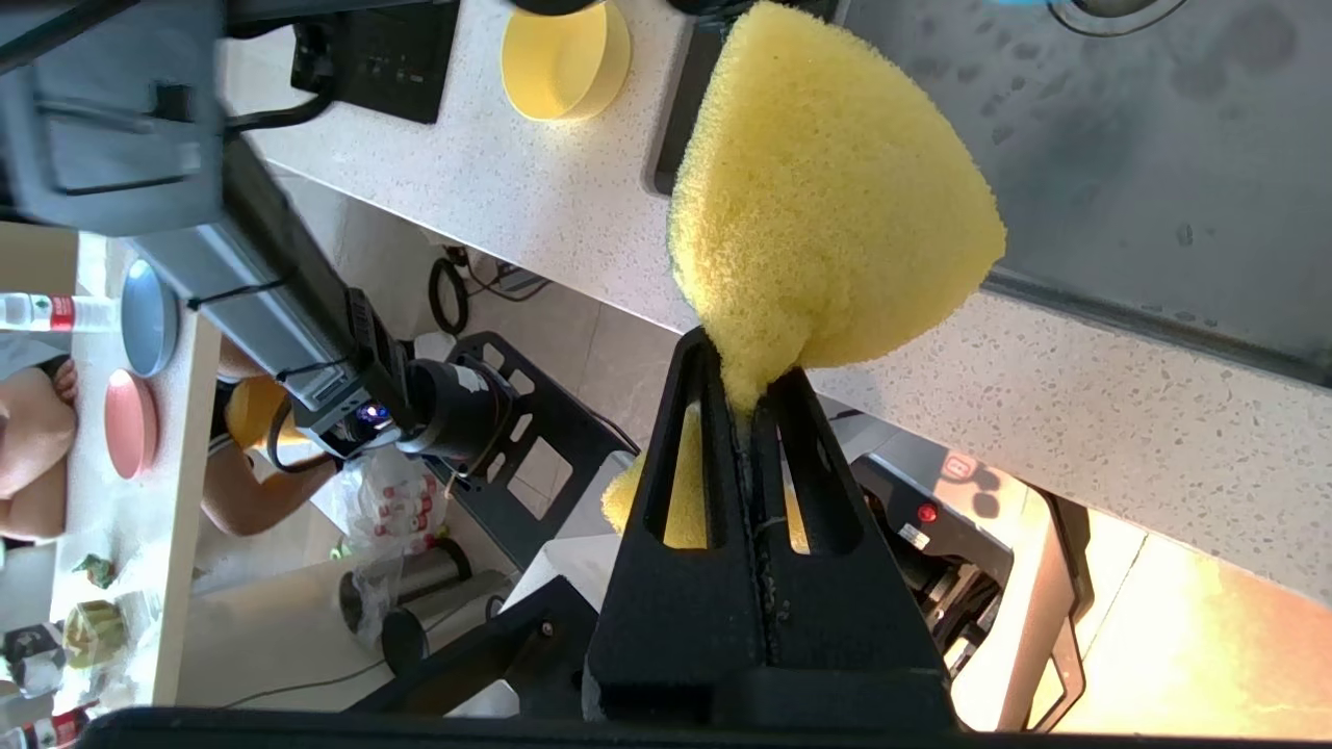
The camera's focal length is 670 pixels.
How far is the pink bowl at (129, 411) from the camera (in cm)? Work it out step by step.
Real size ≈ 20.1 cm
Endpoints: (125, 371), (136, 475)
Apparent size = √((136 − 125)² + (475 − 371)²) = 105 px
Depth = focal length × real size / apparent size = 670 × 20.1 / 105 = 128.3 cm
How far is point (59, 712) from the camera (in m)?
1.410
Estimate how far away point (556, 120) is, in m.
0.583
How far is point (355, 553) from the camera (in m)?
2.088
